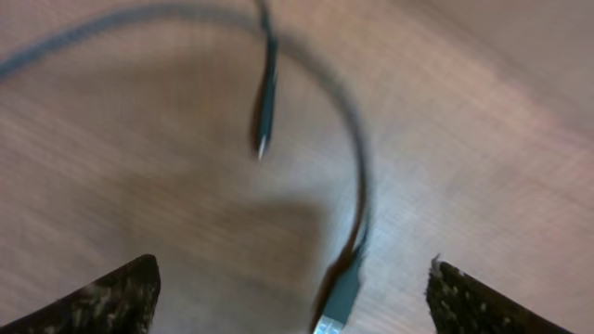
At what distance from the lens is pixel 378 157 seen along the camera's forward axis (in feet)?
0.553

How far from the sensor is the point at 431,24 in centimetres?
17.7

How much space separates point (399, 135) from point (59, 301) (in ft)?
0.524

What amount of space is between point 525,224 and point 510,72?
92 mm

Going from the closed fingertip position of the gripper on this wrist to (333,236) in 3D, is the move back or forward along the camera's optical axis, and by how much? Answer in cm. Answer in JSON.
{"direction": "forward", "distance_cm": 6.7}

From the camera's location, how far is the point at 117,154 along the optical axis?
14.9 cm

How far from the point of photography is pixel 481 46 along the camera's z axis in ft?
0.583

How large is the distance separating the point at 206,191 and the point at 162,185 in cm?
2.2

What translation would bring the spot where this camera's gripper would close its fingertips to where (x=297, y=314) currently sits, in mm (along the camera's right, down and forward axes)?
(0, 43, 62)

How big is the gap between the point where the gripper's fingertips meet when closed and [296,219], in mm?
65

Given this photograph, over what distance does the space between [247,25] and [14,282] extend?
169mm

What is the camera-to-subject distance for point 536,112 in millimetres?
186

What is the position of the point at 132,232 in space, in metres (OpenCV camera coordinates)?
(-0.082, 0.032, 0.147)

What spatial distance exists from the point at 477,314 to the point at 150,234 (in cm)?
14.0

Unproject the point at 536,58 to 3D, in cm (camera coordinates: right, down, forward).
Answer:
(14.4, -6.6, 18.0)

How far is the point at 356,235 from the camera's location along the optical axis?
0.164m

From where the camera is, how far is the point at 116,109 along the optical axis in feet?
0.493

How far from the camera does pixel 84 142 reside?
0.483 feet

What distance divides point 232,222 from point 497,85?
0.177 metres

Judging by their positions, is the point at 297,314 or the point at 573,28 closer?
the point at 297,314

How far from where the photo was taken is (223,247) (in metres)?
0.154

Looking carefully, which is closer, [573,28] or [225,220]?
[225,220]

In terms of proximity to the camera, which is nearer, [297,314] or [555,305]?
[297,314]

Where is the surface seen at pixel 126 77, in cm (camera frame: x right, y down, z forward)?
(-8.7, -4.6, 15.2)

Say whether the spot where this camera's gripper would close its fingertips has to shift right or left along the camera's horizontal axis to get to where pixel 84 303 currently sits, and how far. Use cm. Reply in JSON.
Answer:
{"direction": "left", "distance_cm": 4.4}
